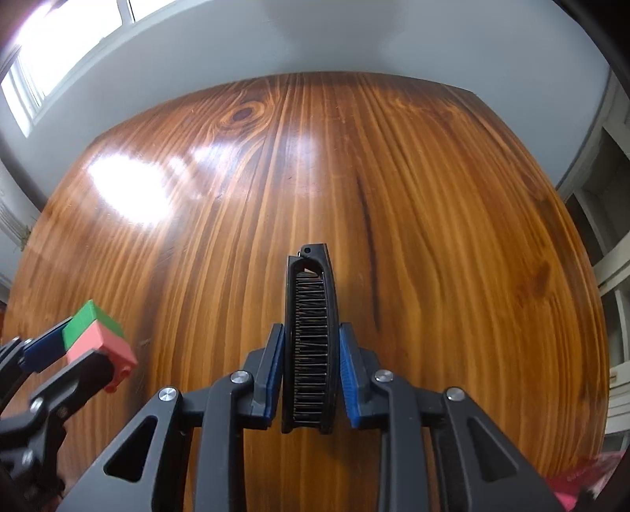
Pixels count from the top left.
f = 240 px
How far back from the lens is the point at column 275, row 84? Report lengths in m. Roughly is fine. 0.32 m
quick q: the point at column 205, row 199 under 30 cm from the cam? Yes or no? yes
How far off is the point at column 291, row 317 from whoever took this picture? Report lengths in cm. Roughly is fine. 11 cm
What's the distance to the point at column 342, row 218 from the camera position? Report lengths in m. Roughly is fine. 0.17 m
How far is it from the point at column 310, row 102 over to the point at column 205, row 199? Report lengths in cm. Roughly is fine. 20 cm
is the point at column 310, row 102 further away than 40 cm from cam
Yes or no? no
